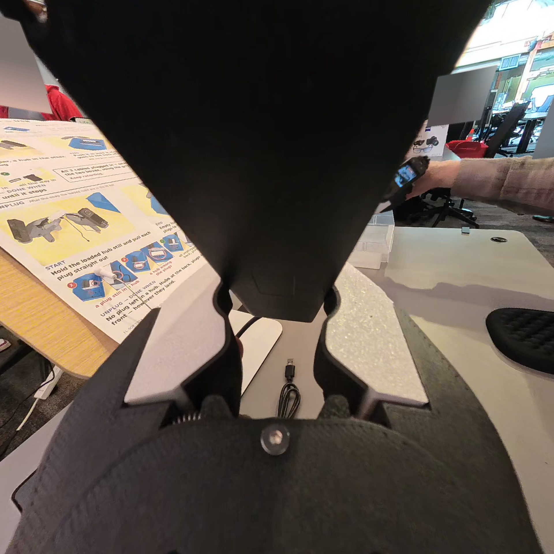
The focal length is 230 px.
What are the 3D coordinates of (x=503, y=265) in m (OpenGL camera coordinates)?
(0.529, 0.026, -0.542)

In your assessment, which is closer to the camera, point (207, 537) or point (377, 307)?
point (207, 537)

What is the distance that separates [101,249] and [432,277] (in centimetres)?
62.5

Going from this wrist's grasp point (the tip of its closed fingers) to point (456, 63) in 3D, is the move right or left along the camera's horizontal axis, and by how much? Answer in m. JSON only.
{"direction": "right", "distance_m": 0.024}

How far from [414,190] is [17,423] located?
1960 mm

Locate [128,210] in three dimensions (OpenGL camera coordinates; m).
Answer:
(-0.197, 0.088, -0.309)

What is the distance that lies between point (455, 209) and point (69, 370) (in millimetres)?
3154

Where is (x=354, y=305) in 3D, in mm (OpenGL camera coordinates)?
(30, -11, -89)

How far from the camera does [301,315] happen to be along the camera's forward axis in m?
0.129

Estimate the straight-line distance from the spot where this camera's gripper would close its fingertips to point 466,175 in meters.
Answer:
0.556

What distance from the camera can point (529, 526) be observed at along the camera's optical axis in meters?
0.041

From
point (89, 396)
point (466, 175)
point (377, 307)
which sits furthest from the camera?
point (466, 175)

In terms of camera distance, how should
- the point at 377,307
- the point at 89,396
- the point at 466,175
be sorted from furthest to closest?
the point at 466,175 > the point at 377,307 > the point at 89,396

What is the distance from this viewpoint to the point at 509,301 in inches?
17.54

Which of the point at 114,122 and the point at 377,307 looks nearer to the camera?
the point at 114,122

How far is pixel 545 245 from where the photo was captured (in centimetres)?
192.7

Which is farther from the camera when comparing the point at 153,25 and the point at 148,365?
the point at 148,365

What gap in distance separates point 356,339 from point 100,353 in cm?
23.6

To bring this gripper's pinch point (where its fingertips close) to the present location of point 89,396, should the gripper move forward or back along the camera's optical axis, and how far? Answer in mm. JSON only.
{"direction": "back", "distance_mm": 82}

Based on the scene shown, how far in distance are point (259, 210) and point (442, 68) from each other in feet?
0.130

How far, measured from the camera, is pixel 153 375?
0.065m

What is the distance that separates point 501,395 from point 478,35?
6.493 meters

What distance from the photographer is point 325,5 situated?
0.092 feet

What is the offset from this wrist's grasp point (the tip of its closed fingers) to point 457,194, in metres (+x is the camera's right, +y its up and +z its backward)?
(0.391, 0.168, -0.360)

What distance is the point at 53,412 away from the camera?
1.186 metres

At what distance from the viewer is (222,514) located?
4.0cm

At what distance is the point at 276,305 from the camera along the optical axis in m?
0.119
